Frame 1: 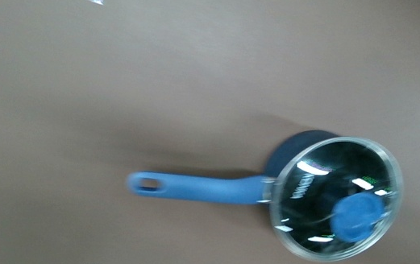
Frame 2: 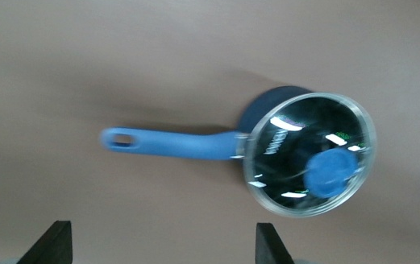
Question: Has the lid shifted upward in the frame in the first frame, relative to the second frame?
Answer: no

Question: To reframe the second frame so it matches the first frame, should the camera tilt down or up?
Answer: up

